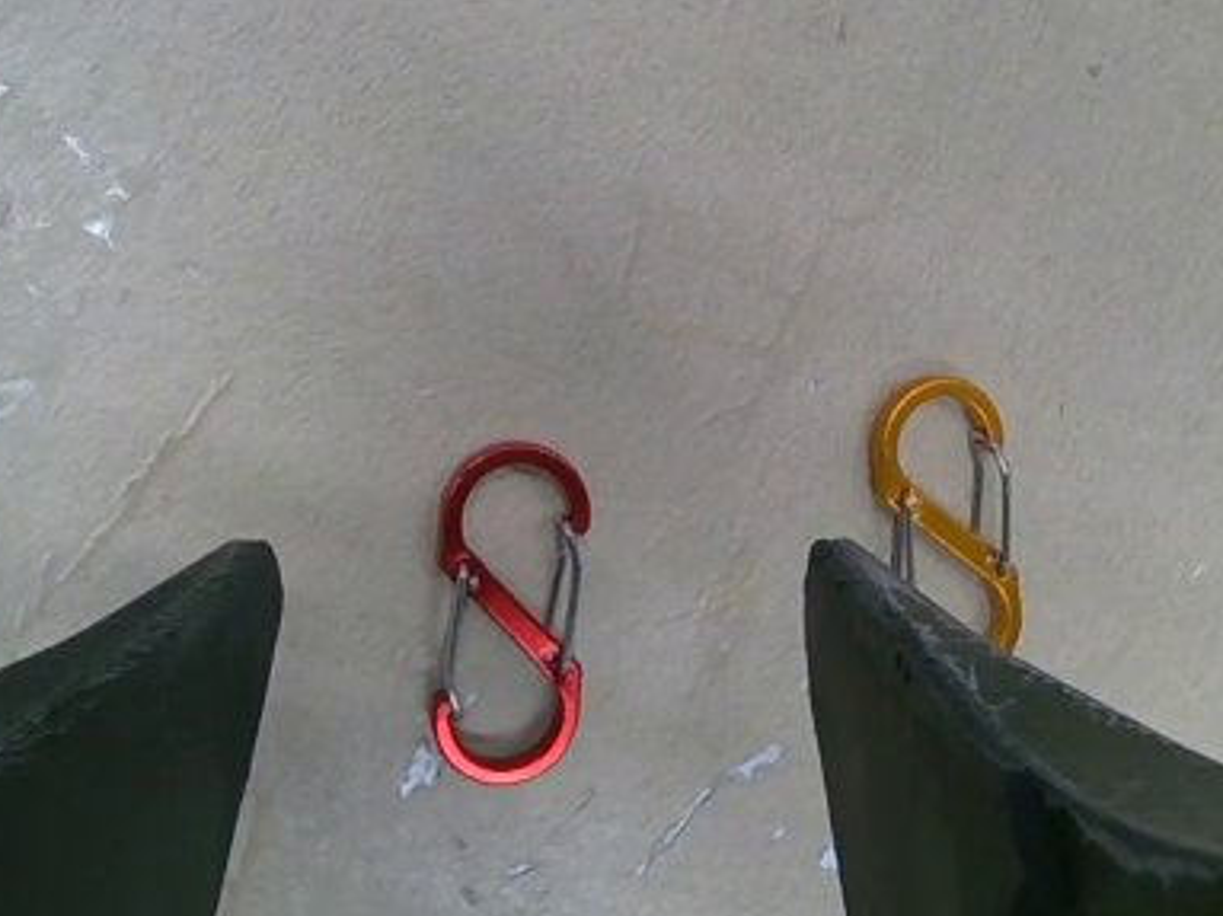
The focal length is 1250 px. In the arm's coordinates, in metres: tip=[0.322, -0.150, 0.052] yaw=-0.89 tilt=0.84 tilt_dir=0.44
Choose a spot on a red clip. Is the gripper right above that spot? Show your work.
Red clip: at (467, 569)
Where the gripper would land: (483, 525)
Offset right in the picture ≈ -0.004 m
Offset up in the picture ≈ -0.006 m
Picture right, in the arm's axes = (cos(yaw), sin(yaw)) = (cos(-0.89), sin(-0.89)) = (0.629, -0.777)
Picture up, in the arm's axes = (-sin(yaw), cos(yaw)) = (0.777, 0.629)
Move = offset right × picture right + offset up × picture up = -0.004 × (0.629, -0.777) + (-0.006) × (0.777, 0.629) = (-0.007, -0.001) m
Goal = tip + move = (0.322, -0.150) + (-0.007, -0.001) = (0.315, -0.151) m
Distance to move = √((-0.007)² + (-0.001)²) = 0.007 m
Lined up (within 0.02 m)? 0.007 < 0.02, so yes
